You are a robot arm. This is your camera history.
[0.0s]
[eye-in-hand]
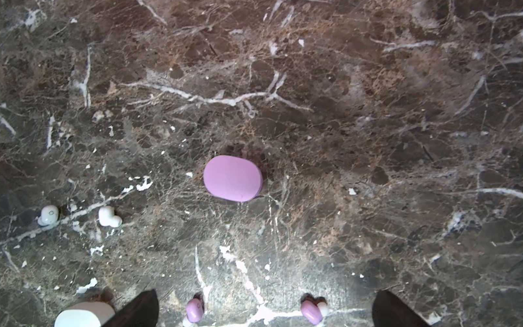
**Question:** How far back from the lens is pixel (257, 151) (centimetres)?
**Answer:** 24.0 cm

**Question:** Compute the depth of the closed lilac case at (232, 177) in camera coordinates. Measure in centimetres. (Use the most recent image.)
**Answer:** 21.5 cm

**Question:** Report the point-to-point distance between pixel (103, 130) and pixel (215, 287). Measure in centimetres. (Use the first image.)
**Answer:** 22.1 cm

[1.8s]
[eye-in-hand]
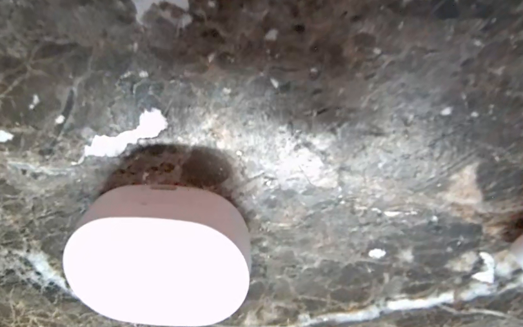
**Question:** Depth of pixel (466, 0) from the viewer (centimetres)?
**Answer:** 12.3 cm

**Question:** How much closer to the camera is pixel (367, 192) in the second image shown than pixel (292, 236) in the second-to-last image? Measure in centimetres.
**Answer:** 7.6 cm

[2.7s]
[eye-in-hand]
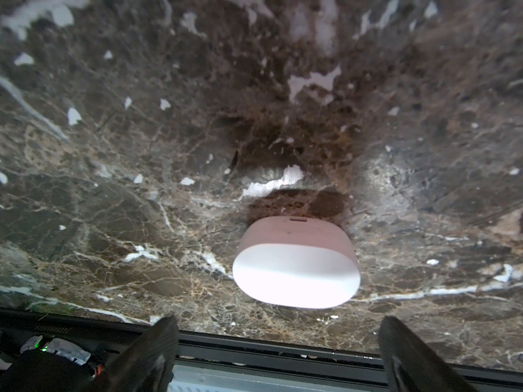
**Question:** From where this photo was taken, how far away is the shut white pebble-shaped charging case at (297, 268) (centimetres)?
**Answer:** 9.7 cm

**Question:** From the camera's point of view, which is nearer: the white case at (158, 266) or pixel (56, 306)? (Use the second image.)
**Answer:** the white case at (158, 266)

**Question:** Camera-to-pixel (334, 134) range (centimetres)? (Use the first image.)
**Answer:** 22.9 cm

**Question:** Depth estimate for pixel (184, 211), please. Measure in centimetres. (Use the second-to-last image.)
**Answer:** 13.1 cm

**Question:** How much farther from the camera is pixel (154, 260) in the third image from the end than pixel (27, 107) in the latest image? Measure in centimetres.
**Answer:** 14.0 cm

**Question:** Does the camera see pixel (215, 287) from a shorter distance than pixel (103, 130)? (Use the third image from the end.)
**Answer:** yes

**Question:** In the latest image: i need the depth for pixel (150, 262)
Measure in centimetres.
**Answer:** 15.1 cm

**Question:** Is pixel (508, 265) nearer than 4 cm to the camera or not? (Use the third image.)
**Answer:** no

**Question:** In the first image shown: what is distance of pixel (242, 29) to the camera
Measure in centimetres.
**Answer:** 25.5 cm

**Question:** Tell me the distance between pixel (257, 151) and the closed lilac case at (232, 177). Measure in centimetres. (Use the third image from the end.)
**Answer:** 4.3 cm

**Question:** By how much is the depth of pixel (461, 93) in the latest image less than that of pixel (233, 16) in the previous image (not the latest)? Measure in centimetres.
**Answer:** 5.0 cm

